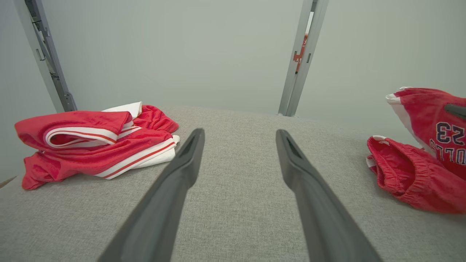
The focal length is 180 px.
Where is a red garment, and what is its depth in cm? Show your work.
Position in the image: (91, 143)
Opposite edges: (94, 111), (102, 177)
Apparent span = √((102 − 94)² + (177 − 111)²) = 66 px
Real span ≈ 9.3 cm
Depth = focal length × real span / apparent span = 180 × 9.3 / 66 = 25.4 cm
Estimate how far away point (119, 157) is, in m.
0.237
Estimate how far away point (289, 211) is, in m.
0.220
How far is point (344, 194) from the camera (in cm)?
24.8
